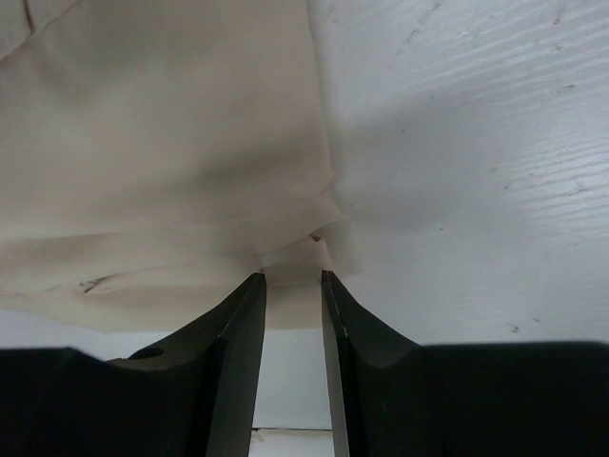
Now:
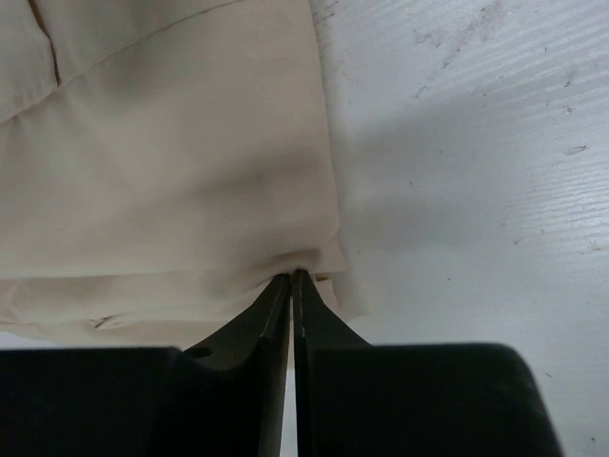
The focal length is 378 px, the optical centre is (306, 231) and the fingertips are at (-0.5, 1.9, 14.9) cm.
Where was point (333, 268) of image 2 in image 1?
[328, 224]
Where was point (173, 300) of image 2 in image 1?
[167, 260]
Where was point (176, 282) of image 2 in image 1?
[170, 242]
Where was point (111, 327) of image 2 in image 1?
[102, 291]
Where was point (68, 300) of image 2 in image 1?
[56, 264]
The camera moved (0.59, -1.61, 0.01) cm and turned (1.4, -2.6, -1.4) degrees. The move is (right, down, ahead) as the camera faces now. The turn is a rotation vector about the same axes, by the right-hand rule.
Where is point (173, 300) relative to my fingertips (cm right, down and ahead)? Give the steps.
In image 1: (167, 260)
Lens distortion: small
Without the rotation = (167, 260) rotated by (-1.4, 2.6, 1.4) degrees = (185, 266)
Disparity in y = 266 - 300 = -34 px
Pixels from centre = 266 - 231 = 35 px
Depth = (focal length * move down - pixels from centre * move ahead) / disparity = (378 * (-1.61) - 35 * 0.01) / (-34) = (-608.58 - 0.35) / (-34) = -608.93 / (-34) = 17.9 cm
Right of the camera = (x - centre x) * depth / focal length = (173 - 306) * 17.9 / 378 = -6.3 cm
Down from the camera = (y - centre y) * depth / focal length = (300 - 231) * 17.9 / 378 = 3.3 cm
From the fingertips = (right, down, depth) - fingertips = (-6.3, 3.3, 17.9) - (-0.5, 1.9, 14.9) = (-5.8, 1.4, 3.0) cm
Is that point where the fingertips would close? no
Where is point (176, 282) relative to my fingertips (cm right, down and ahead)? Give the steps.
In image 1: (170, 242)
Lens distortion: small
Without the rotation = (170, 242) rotated by (-1.4, 2.6, 1.4) degrees = (189, 248)
Disparity in y = 248 - 282 = -34 px
Pixels from centre = 248 - 231 = 17 px
Depth = (focal length * move down - pixels from centre * move ahead) / disparity = (378 * (-1.61) - 17 * 0.01) / (-34) = (-608.58 - 0.17) / (-34) = -608.75 / (-34) = 17.9 cm
Right of the camera = (x - centre x) * depth / focal length = (176 - 306) * 17.9 / 378 = -6.2 cm
Down from the camera = (y - centre y) * depth / focal length = (282 - 231) * 17.9 / 378 = 2.4 cm
From the fingertips = (right, down, depth) - fingertips = (-6.2, 2.4, 17.9) - (-0.5, 1.9, 14.9) = (-5.7, 0.5, 3.0) cm
Is that point where the fingertips would close? no
